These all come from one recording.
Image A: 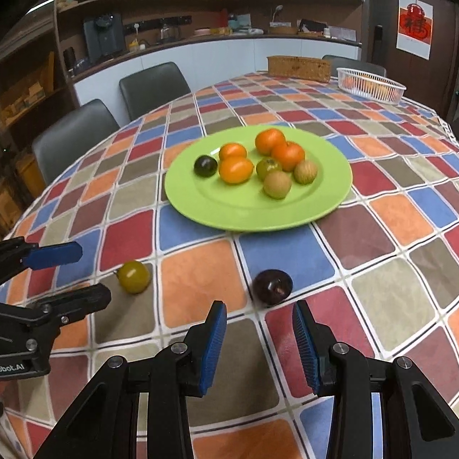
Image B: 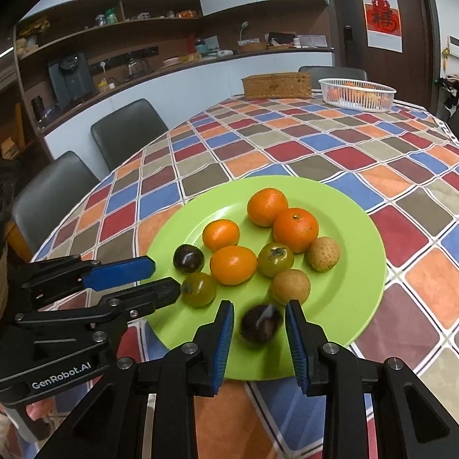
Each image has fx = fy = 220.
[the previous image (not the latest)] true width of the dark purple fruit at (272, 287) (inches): 1.1
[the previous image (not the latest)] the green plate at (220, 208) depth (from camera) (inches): 8.2
